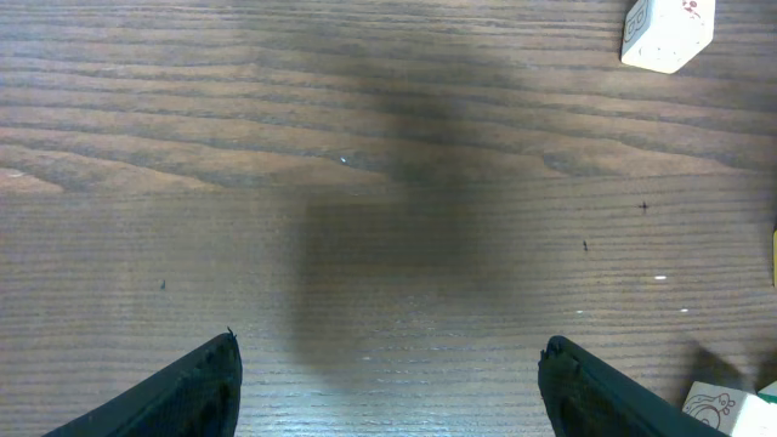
Operator: Looking down the gripper's axis, how far ahead of the tips is the number-one block?
Robot: around 0.141 m
Operator: how far left-right is the number-one block relative to the hand
Robot: right 0.136 m
